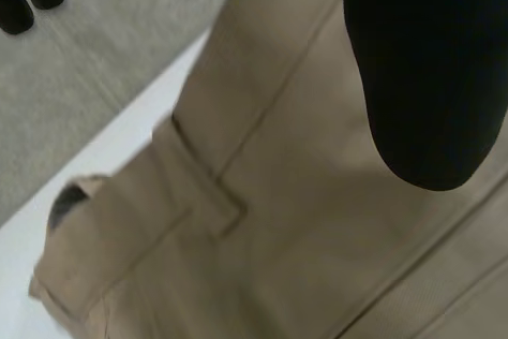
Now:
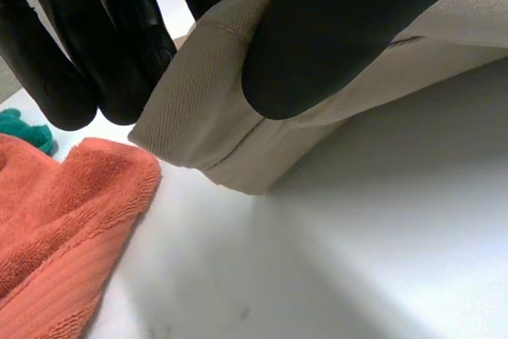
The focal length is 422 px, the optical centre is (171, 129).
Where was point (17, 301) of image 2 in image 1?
out of view
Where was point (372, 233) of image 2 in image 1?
out of view
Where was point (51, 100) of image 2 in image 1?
moved
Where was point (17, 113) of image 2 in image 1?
out of view
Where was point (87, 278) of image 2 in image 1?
out of view
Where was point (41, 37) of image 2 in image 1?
moved
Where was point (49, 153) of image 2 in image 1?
out of view
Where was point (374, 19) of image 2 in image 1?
on the gripper
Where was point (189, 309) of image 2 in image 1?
out of view
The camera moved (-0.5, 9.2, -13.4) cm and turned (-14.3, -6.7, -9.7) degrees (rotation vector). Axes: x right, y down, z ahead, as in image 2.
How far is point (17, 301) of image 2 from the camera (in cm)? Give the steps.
Match in image 1: out of view, so can't triangulate
Estimated depth ≈ 22.9 cm
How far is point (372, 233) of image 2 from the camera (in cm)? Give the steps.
Match in image 1: out of view, so can't triangulate
Estimated depth ≈ 17.5 cm
